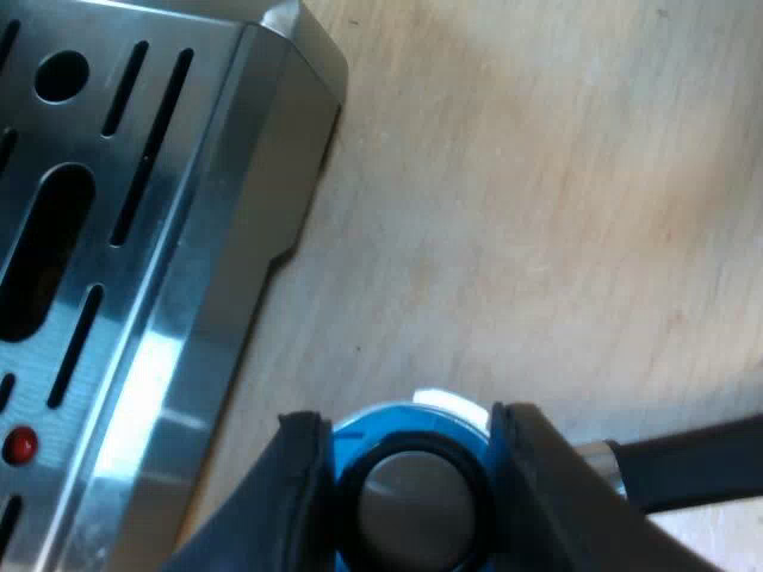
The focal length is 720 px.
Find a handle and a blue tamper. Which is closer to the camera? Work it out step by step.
Handle: at (698, 459), depth ≈ 20.0 cm
Blue tamper: at (405, 495), depth ≈ 10.9 cm
Comparison: 10.9 < 20.0
Closer to the camera: blue tamper
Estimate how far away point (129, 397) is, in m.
0.203
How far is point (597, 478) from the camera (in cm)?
9.1
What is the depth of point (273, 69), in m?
0.227
